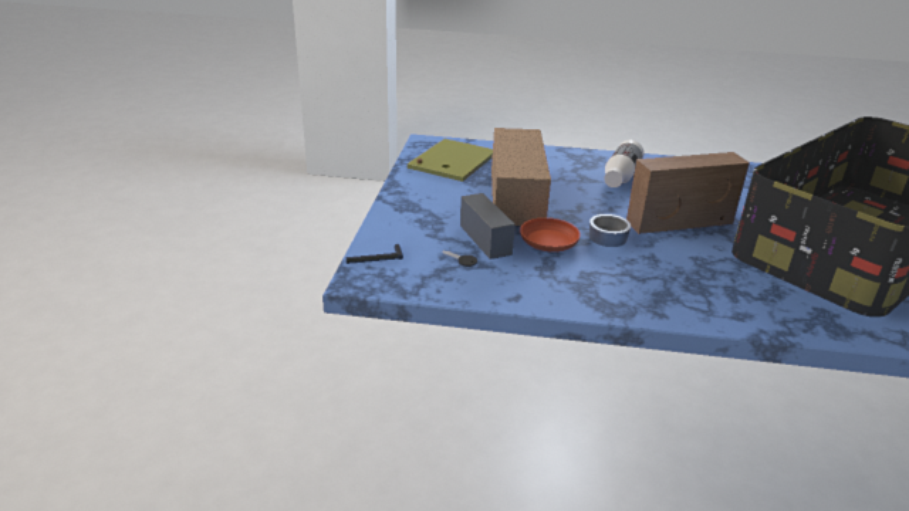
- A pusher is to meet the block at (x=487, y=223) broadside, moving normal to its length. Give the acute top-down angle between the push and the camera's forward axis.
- 67°
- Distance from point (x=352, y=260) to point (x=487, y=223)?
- 18.8 centimetres
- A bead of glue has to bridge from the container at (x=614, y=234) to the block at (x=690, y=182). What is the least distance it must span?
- 2.2 centimetres
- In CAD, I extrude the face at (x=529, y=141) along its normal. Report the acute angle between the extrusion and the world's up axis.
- 0°
